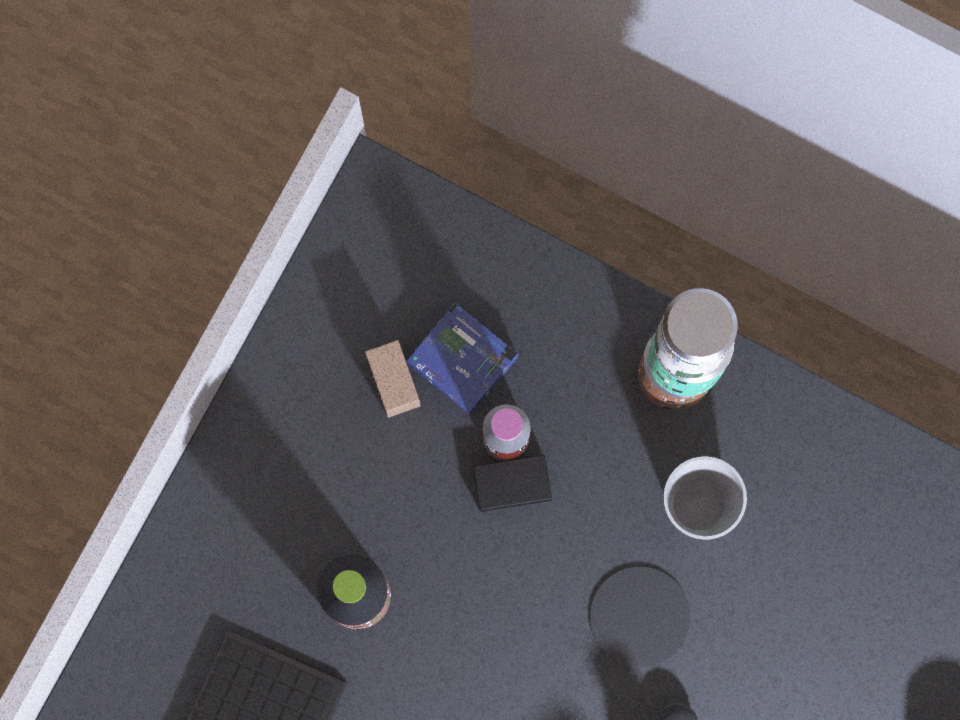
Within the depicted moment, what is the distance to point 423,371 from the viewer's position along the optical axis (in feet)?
9.139

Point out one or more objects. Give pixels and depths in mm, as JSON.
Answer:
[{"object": "box", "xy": [512, 483], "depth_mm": 2772}, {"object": "coaster", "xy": [640, 616], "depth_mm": 2775}]

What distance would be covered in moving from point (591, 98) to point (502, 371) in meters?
0.658

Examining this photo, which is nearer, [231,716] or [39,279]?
[231,716]

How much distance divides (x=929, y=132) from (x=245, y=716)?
2.900 ft

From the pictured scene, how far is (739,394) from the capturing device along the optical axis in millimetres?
2809

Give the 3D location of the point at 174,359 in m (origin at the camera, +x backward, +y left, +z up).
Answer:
(-3.762, 0.410, 0.001)

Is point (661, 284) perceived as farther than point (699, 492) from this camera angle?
Yes

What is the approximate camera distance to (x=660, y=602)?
2777 mm

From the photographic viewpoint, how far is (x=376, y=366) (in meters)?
2.761

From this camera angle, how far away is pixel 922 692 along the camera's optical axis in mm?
2769

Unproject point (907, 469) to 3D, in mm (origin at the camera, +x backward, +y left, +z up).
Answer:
(-2798, -427, -109)

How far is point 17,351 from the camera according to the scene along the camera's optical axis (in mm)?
3764

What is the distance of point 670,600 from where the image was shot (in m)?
2.777

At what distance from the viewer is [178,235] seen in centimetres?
378.5

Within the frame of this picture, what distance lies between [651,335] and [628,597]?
0.264m

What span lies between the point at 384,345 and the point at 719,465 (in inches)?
13.76

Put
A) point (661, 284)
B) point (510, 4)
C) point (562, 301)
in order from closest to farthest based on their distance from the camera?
point (562, 301) → point (510, 4) → point (661, 284)
